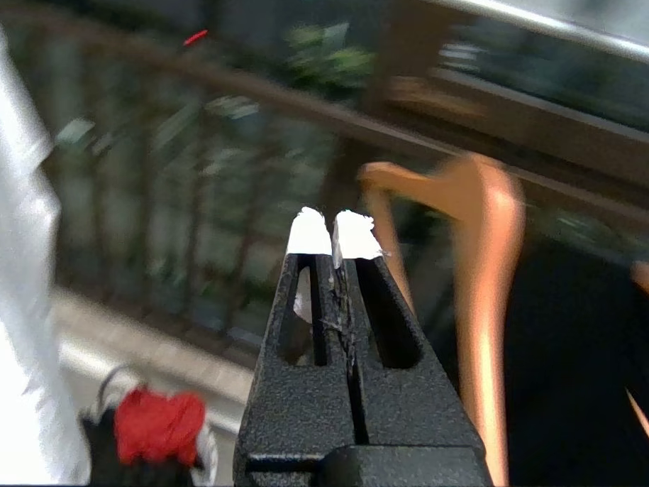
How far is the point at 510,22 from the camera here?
66.8 cm

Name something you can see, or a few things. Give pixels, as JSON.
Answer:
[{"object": "black garment", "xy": [579, 377]}, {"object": "wooden hanger", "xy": [473, 221]}]

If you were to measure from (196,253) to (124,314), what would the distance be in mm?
378

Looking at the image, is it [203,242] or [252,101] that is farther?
[203,242]

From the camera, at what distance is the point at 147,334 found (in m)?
1.301

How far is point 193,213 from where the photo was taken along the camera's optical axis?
1.056 metres

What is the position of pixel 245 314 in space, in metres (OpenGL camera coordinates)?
(-0.218, -0.190, -1.223)

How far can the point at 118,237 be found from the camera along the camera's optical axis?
3.889 ft

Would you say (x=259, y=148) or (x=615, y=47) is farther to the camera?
(x=259, y=148)

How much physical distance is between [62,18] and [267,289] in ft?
2.331

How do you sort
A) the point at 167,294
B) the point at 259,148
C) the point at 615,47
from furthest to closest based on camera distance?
the point at 167,294 → the point at 259,148 → the point at 615,47

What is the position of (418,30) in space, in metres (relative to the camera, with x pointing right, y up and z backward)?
(0.139, 0.321, -0.700)

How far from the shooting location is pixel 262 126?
0.865 meters

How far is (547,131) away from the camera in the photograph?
0.735 metres

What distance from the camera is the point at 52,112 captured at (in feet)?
3.228

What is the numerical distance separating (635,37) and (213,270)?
93.7cm

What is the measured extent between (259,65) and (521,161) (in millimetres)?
476

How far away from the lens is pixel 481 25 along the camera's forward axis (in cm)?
68.0
